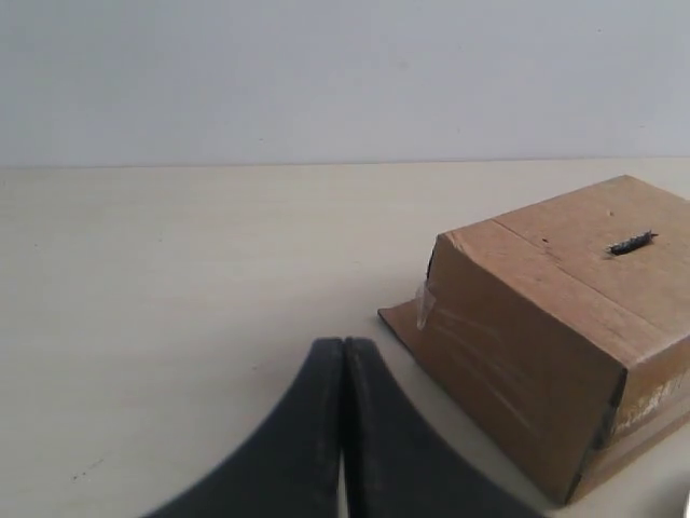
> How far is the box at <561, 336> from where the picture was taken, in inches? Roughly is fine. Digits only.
10
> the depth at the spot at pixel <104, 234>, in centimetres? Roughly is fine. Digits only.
53
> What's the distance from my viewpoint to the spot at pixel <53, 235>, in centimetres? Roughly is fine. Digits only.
52
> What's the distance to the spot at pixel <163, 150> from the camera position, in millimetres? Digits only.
659
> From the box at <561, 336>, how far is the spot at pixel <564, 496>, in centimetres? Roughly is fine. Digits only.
9
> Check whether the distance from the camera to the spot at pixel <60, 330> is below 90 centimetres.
yes
